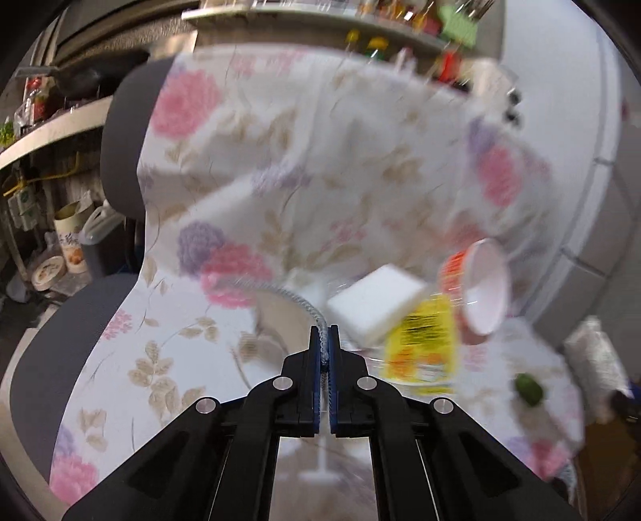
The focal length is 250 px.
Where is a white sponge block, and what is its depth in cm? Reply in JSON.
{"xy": [377, 309], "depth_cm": 26.3}
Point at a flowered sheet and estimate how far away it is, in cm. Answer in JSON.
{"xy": [168, 321], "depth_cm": 26.1}
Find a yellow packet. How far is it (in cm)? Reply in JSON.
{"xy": [425, 345], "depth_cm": 24.1}
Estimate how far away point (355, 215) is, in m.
0.313
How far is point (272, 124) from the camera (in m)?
0.250
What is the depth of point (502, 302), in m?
0.335
